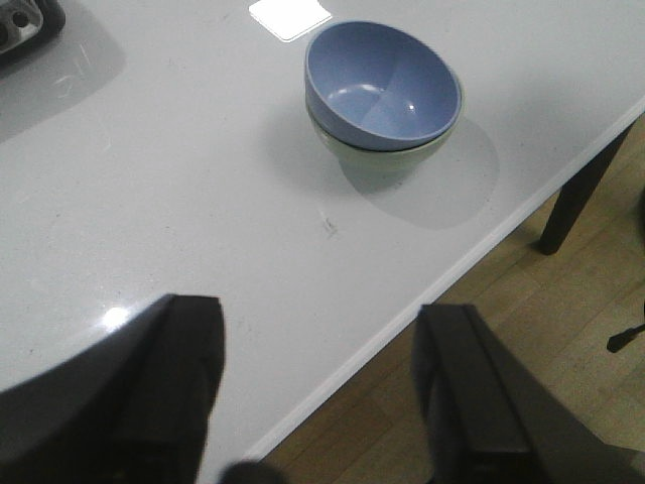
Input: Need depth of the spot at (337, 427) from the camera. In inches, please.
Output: 38.9
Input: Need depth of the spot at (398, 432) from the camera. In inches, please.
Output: 38.6
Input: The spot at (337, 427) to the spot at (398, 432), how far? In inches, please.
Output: 4.8
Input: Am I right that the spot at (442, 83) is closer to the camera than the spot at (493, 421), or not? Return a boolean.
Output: false
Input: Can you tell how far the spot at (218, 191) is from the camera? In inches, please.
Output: 17.3
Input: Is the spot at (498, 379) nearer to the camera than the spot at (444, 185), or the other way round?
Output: spot at (498, 379)
